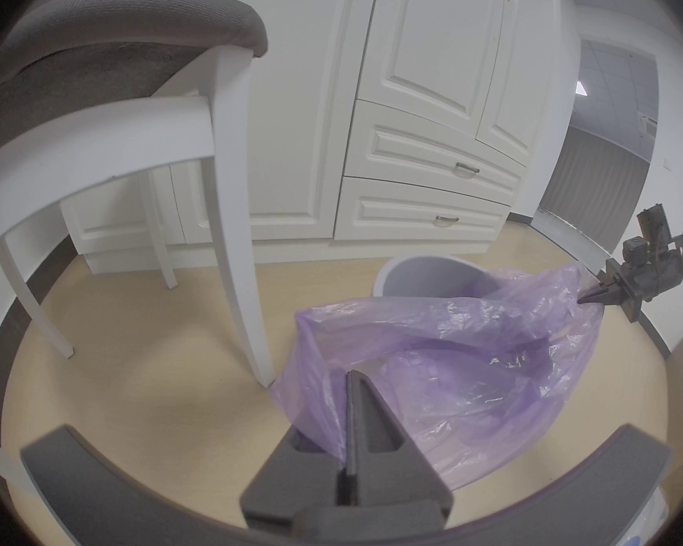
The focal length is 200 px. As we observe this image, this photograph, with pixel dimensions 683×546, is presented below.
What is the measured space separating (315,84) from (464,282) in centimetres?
46.7

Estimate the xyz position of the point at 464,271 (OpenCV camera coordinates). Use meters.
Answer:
(0.181, -0.002, 0.273)

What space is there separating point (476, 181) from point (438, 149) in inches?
8.71

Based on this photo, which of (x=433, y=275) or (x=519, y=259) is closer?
(x=433, y=275)

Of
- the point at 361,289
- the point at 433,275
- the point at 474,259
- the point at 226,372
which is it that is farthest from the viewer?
the point at 474,259

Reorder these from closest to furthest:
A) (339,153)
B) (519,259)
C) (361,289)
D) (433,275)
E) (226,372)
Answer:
(433,275) < (226,372) < (339,153) < (361,289) < (519,259)

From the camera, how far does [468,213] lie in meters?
0.664

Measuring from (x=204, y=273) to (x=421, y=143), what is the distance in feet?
2.250

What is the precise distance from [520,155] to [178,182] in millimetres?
1102

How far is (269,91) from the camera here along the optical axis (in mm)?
309

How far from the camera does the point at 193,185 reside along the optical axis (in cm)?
37.8

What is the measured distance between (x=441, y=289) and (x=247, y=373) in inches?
14.10

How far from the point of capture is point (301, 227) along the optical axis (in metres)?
0.533

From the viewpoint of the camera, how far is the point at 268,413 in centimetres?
28.0

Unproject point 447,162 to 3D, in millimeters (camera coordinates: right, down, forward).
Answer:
(311, -326, 511)

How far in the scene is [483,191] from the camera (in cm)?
61.6

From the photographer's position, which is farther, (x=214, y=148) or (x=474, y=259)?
(x=474, y=259)

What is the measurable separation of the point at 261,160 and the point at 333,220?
0.237 metres

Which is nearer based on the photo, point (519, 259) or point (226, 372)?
point (226, 372)

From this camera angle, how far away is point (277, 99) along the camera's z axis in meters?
0.323

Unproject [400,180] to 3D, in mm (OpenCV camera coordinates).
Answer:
(160, -253, 517)

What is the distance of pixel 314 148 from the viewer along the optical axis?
1.353 ft

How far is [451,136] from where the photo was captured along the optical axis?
462mm
